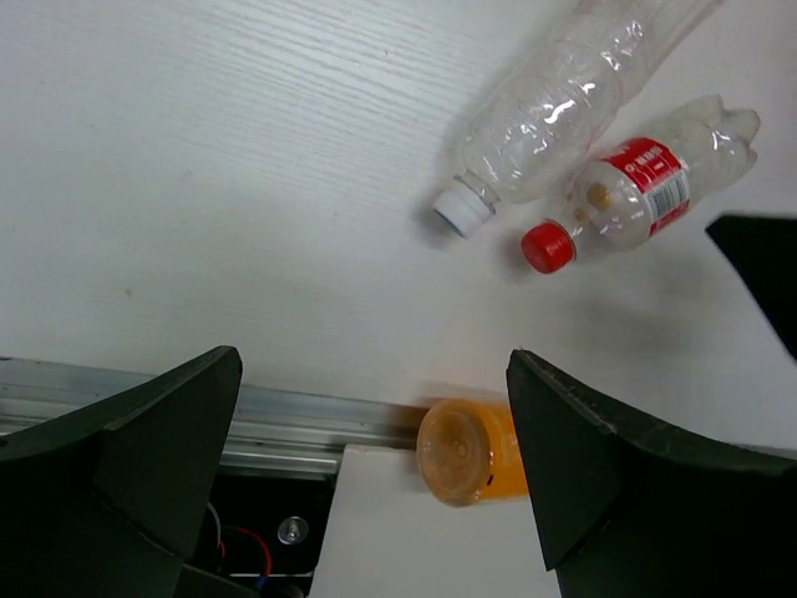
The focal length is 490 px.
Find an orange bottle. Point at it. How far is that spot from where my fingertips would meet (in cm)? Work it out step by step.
Where the fingertips would meet: at (371, 358), depth ~ 14.9 cm
Orange bottle: at (468, 454), depth ~ 28.1 cm
Forward = object depth - fingertip depth = 28.1 - 14.9 = 13.2 cm
Right of the fingertips ~ 5.1 cm
Down from the fingertips ~ 7.0 cm
Straight-line distance = sqrt(forward**2 + right**2 + down**2) = sqrt(13.2**2 + 5.1**2 + 7.0**2) = 15.8 cm
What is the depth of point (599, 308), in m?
0.358
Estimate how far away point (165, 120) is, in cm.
25.8
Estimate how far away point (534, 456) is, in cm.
12.3
